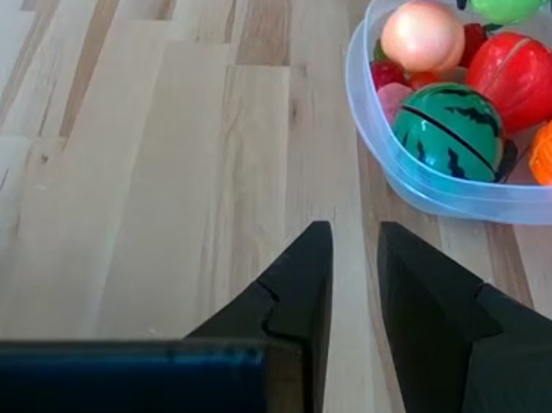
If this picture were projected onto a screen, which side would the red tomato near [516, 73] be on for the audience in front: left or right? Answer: right
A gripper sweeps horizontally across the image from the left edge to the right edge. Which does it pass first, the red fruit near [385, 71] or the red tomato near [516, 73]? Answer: the red fruit
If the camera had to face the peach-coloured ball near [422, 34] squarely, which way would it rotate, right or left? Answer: right
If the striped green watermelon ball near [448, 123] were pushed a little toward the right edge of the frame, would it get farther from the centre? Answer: yes
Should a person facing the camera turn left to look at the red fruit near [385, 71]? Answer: yes
